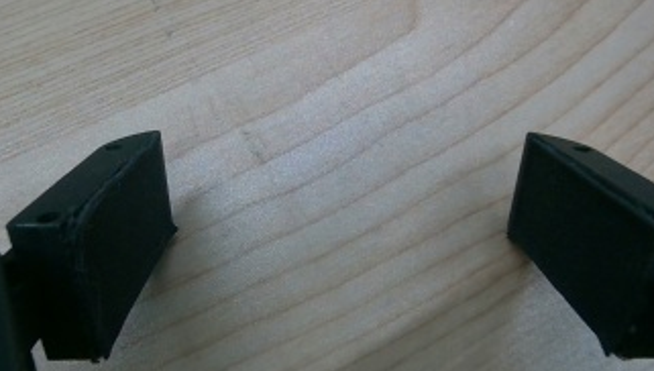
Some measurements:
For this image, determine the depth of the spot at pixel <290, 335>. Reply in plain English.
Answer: I'd estimate 9.5 cm.
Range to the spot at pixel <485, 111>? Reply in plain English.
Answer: The depth is 11.9 cm.
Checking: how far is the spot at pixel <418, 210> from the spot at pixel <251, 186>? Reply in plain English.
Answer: About 4.1 cm apart.
